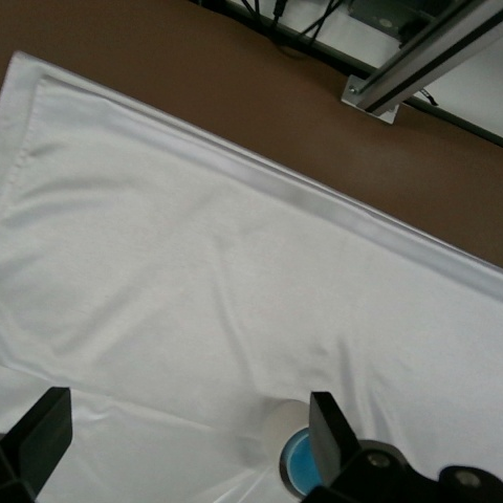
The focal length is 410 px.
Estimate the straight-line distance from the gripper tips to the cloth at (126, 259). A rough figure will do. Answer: Roughly 14 inches.
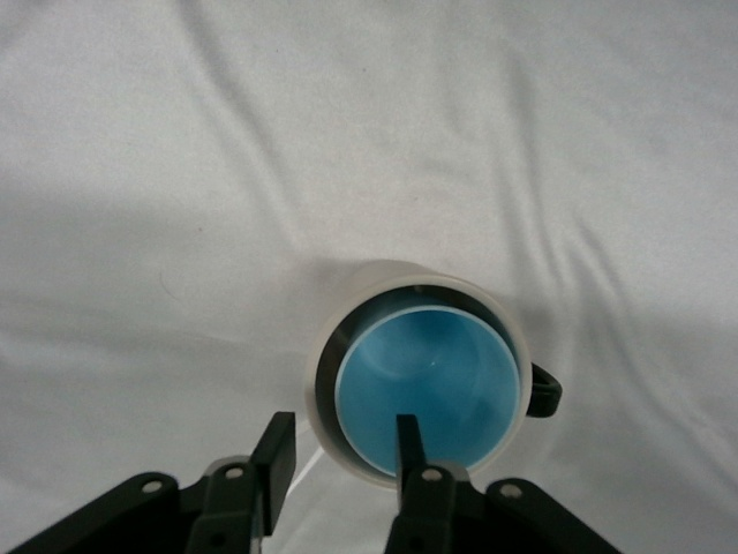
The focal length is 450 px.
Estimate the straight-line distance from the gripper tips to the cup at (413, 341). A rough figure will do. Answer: Roughly 4 inches.
